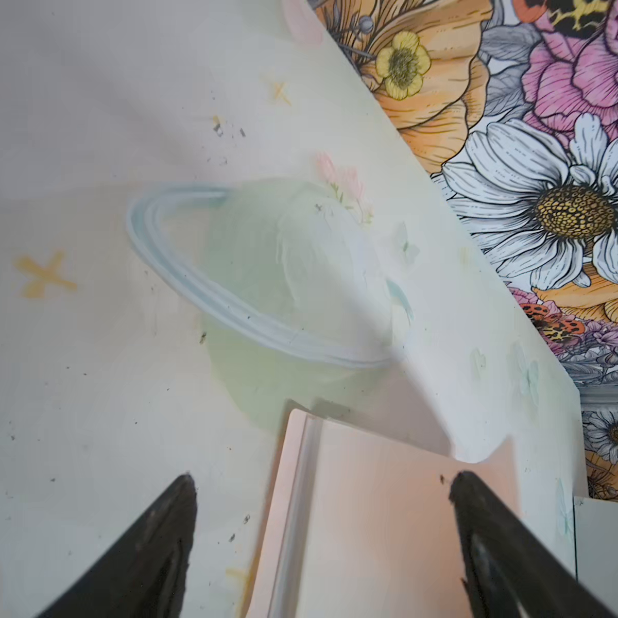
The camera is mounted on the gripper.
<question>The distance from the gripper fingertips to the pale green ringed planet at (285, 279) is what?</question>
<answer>17.2 cm from the fingertips.</answer>
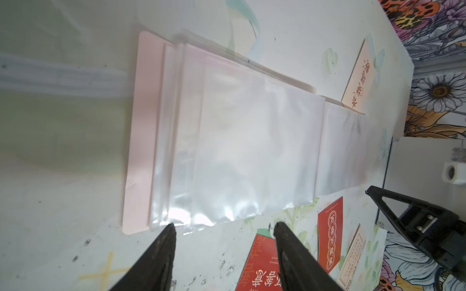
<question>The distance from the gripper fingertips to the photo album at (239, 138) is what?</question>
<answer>9.1 cm from the fingertips.</answer>
